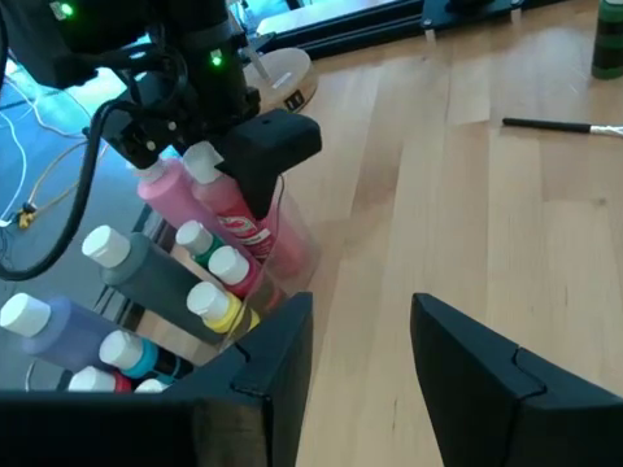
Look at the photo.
Relative to the jaws, the side-to-side position of the dark green bottle at [605, 59] is 26.7 cm to the right.
Counting only the direction the gripper points, the dark green bottle at [605, 59] is ahead of the jaw tips by 34.8 cm.
The gripper's vertical error to the dark green bottle at [605, 59], expressed in its own frame, is 8.1 cm up.
